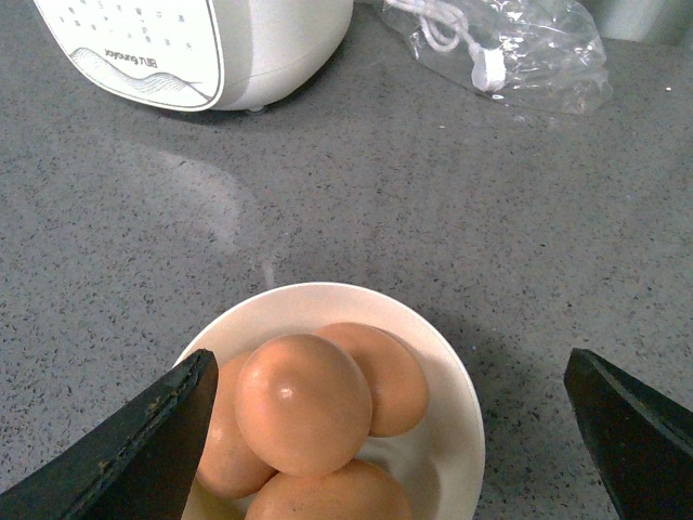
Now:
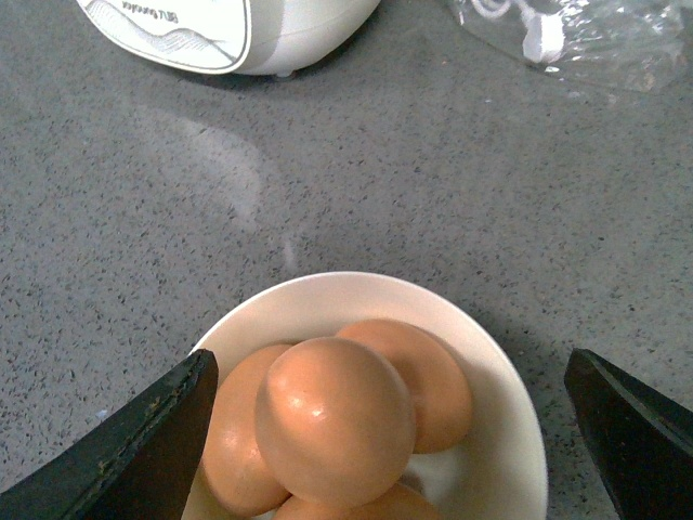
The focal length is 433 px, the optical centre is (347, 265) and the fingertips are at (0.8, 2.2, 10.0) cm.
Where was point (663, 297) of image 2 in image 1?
[596, 293]
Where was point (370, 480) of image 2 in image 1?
[334, 449]
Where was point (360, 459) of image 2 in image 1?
[323, 431]
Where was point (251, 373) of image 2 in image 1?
[233, 373]
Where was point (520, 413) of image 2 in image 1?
[465, 398]
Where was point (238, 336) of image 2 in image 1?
[220, 343]
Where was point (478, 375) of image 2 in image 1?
[431, 367]
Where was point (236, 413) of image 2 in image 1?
[221, 406]
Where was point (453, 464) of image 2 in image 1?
[413, 446]
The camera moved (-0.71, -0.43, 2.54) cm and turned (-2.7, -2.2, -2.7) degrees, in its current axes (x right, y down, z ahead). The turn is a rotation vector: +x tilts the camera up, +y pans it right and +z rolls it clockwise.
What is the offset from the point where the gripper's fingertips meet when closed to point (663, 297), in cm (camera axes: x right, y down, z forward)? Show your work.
In image 1: (596, 293)
Lens distortion: small
With the camera's turn undone = (596, 293) rotated by (2.7, 2.2, 2.7) degrees = (617, 285)
Parallax in x = 617 - 663 = -46 px
Pixels from centre = 617 - 347 = 270 px
Depth = (focal length * move right - pixels from centre * move ahead) / parallax = (433 * (-0.71) - 270 * 2.54) / (-46) = (-307.43 - 685.8) / (-46) = -993.23 / (-46) = 21.6 cm
Right of the camera ≈ 16.0 cm
Down from the camera ≈ 1.6 cm
Offset = (right, down, depth) - fingertips = (16.0, 1.6, 21.6) - (0.8, 2.2, 10.0) = (15.2, -0.6, 11.6) cm
Between the fingers? no
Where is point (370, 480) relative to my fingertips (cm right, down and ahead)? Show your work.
In image 1: (334, 449)
Lens distortion: small
With the camera's turn undone = (334, 449) rotated by (2.7, 2.2, 2.7) degrees = (343, 425)
Parallax in y = 425 - 480 = -55 px
Pixels from centre = 425 - 265 = 160 px
Depth = (focal length * move down - pixels from centre * move ahead) / parallax = (433 * (-0.43) - 160 * 2.54) / (-55) = (-186.19 - 406.4) / (-55) = -592.59 / (-55) = 10.8 cm
Right of the camera = (x - centre x) * depth / focal length = (370 - 347) * 10.8 / 433 = 0.6 cm
Down from the camera = (y - centre y) * depth / focal length = (480 - 265) * 10.8 / 433 = 5.4 cm
Offset = (right, down, depth) - fingertips = (0.6, 5.4, 10.8) - (0.8, 2.2, 10.0) = (-0.2, 3.2, 0.8) cm
Between the fingers? no
